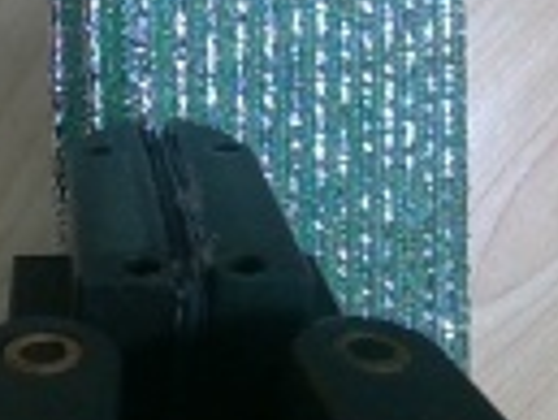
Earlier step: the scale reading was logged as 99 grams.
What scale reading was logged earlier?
99 grams
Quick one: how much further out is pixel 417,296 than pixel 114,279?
11 cm.
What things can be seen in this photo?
A dark gripper, a shiny striped green and silver item, and a pale wood-look surface are in view.
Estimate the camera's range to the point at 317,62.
17 cm.
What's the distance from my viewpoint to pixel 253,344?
8 cm.
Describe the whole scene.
A dark gripper reaches in from the bottom of the view, over a glittery item with green and silver stripes. The item lies on a pale surface that looks like wood. The picture is blurry and the gripper is in shadow.
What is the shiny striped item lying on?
A pale wood-look surface
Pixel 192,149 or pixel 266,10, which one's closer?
Pixel 192,149.
